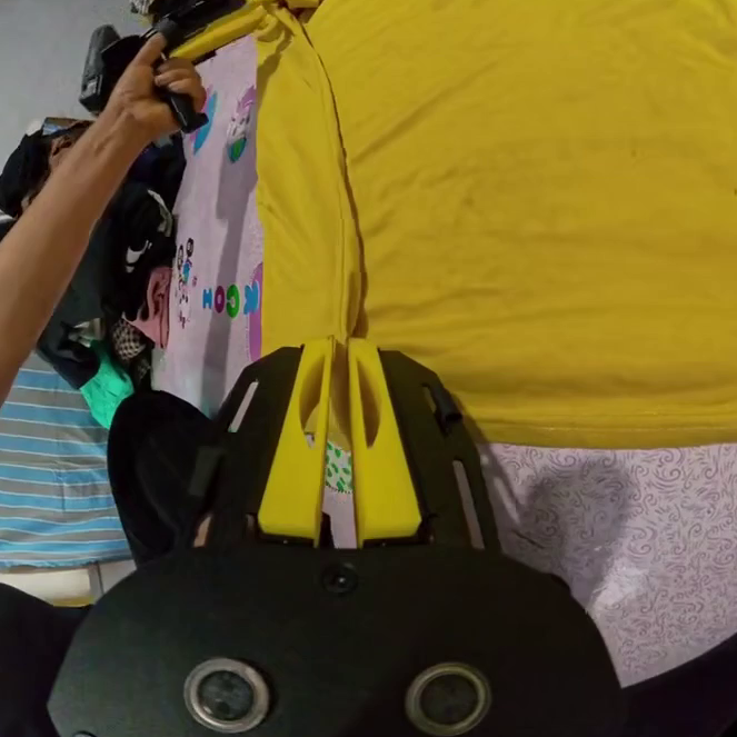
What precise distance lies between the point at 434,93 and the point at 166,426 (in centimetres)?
46.8

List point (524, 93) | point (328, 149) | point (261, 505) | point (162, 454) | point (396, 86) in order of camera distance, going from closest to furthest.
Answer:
point (261, 505)
point (524, 93)
point (396, 86)
point (328, 149)
point (162, 454)

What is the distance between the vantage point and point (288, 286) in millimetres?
255

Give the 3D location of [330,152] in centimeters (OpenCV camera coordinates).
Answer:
(-2.7, -16.8, 20.6)

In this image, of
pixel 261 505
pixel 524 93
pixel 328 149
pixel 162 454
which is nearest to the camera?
pixel 261 505

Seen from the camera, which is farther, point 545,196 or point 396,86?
point 396,86

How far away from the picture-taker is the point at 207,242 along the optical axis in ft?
1.458

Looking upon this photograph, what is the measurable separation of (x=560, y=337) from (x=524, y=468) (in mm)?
67

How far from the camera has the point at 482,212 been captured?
14.5 centimetres

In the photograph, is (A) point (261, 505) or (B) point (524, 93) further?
(B) point (524, 93)

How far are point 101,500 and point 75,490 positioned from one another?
14.5 cm

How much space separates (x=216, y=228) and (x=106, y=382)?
74.3 centimetres

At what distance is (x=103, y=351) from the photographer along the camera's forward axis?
0.750 m

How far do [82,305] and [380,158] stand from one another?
0.704 metres

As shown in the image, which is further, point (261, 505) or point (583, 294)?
point (583, 294)

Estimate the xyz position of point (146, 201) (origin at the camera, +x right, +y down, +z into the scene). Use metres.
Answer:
(-0.486, -0.358, 0.509)

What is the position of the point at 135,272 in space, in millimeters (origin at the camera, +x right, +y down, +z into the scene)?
(-531, -208, 563)

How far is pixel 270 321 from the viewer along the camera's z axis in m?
0.279

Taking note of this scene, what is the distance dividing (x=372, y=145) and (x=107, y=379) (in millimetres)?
1027

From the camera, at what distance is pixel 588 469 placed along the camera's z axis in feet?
0.406

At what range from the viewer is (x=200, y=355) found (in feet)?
1.581

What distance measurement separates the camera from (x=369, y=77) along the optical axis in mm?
178

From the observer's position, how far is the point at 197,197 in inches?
19.37
